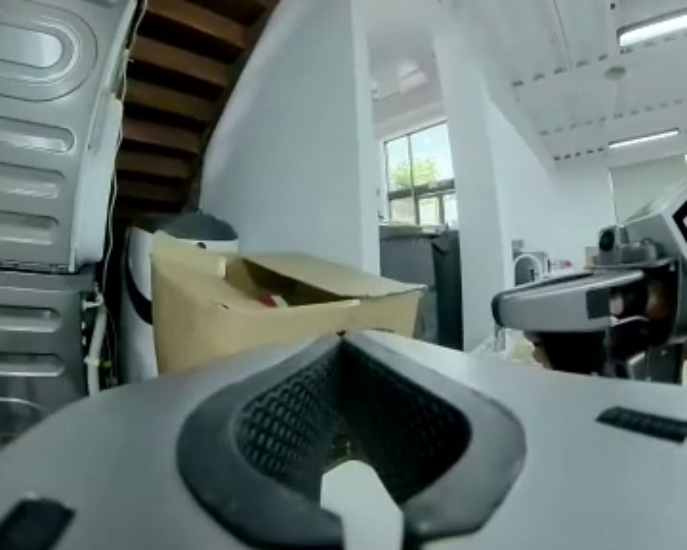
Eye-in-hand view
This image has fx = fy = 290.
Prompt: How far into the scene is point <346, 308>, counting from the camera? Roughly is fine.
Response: About 59 centimetres

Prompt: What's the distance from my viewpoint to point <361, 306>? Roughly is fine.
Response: About 62 centimetres

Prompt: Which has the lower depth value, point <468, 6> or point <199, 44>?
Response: Point <199, 44>

